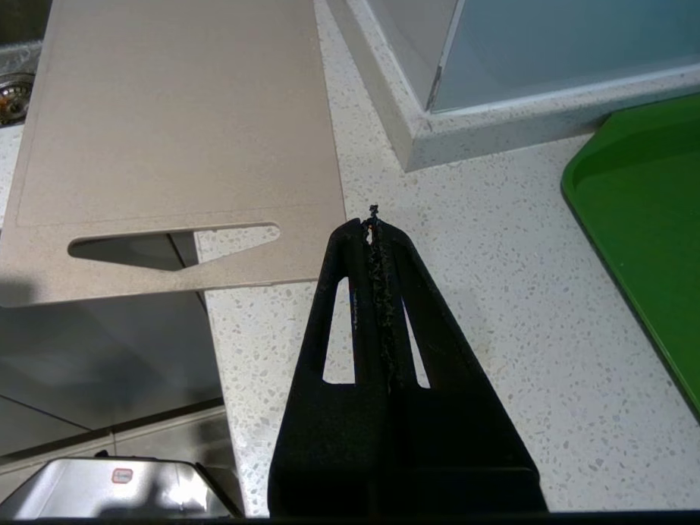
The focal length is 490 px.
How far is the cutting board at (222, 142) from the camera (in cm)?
39.3
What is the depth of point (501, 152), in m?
0.399
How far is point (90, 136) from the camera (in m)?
0.394
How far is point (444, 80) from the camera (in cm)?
33.4
